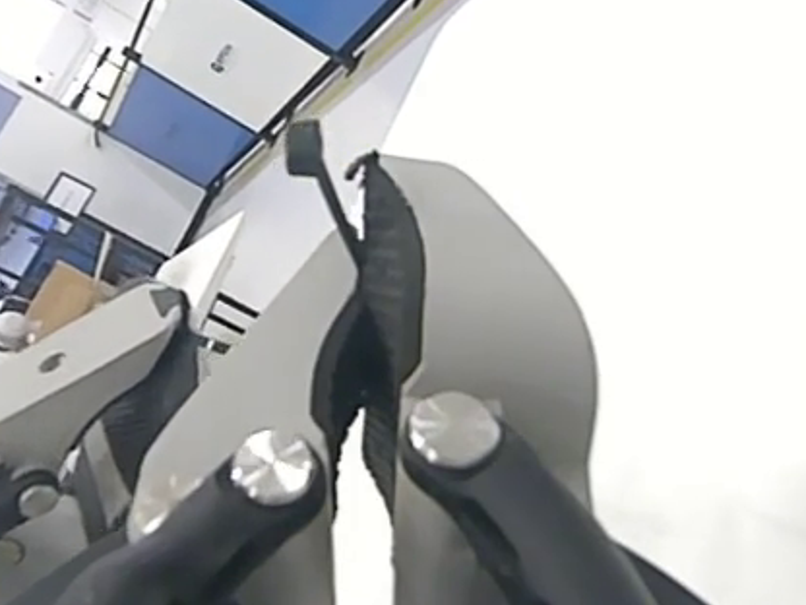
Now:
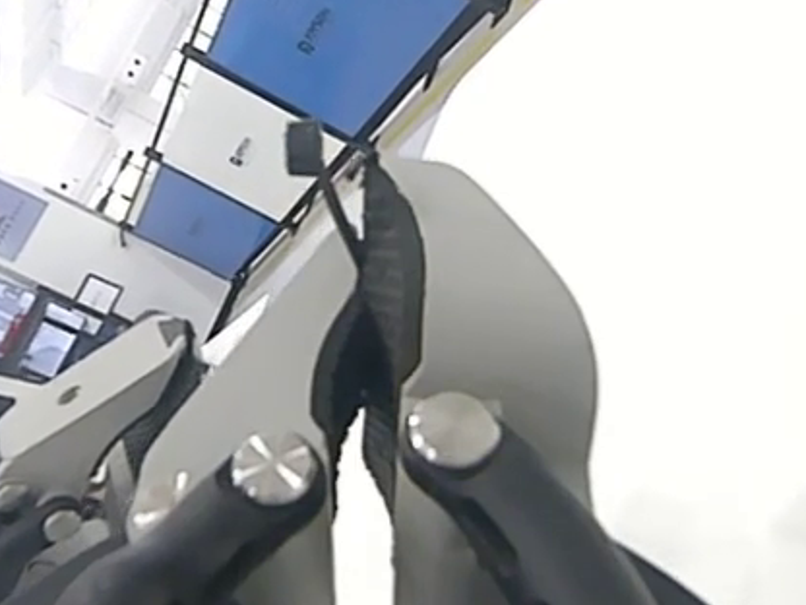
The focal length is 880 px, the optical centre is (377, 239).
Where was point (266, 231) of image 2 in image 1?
[243, 141]
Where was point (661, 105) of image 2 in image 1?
[669, 62]
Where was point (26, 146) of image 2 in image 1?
out of view
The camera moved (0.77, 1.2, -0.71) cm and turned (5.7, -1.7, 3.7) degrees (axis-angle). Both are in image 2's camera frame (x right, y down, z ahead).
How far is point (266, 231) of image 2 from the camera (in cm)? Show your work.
Match in image 1: (243, 141)
Lens distortion: small
Corrected for the turn = (243, 141) rotated by (-5.7, 1.7, -3.7) degrees = (267, 237)
Shift in y = 237 - 231 = 6 px, too small to triangulate
Depth ≈ 462.0 cm
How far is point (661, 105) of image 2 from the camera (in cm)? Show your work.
Match in image 1: (669, 62)
Lens distortion: small
Corrected for the turn = (669, 62) rotated by (-5.7, 1.7, -3.7) degrees = (684, 131)
Shift in y = 131 - 105 = 26 px
Pixels from centre = 131 - 239 = -108 px
Depth = (focal length * move down - pixels from centre * move ahead) / shift = (880 * 1.2 - (-108) * (-0.71)) / 26 = (1056 - 76.68) / 26 = 979.32 / 26 = 37.7 cm
